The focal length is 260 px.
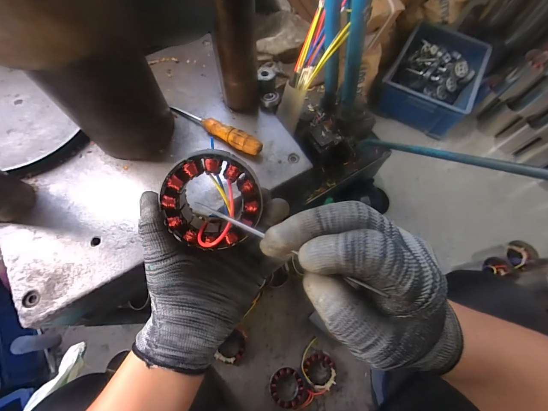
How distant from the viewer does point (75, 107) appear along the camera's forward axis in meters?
0.319

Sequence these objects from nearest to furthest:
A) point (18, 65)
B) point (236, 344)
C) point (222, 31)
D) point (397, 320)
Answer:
point (397, 320), point (18, 65), point (222, 31), point (236, 344)

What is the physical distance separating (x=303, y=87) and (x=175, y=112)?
241mm

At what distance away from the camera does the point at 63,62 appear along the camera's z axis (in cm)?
26.1

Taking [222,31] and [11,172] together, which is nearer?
[222,31]

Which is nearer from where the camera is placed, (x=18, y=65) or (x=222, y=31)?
(x=18, y=65)

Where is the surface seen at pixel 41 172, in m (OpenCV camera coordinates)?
(-0.370, -0.053, 0.419)

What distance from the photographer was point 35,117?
42.8 cm

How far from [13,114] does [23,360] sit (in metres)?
0.570

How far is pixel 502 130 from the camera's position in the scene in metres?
0.916

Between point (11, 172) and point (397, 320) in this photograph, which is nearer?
point (397, 320)

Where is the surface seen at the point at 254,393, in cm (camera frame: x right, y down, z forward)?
(-5.1, 48.1, 67.3)

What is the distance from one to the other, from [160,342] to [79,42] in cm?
29.3

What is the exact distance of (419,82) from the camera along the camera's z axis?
955mm

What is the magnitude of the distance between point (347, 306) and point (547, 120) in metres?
1.070

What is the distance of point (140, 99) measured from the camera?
14.15 inches

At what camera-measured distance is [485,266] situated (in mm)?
720

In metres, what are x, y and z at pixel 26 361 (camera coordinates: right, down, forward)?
(-0.585, 0.369, 0.622)

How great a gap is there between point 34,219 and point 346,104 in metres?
0.559

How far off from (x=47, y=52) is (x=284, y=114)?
1.227 ft

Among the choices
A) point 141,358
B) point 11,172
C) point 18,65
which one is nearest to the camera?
point 141,358

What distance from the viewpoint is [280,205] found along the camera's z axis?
0.793ft

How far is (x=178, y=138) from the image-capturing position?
45.0cm
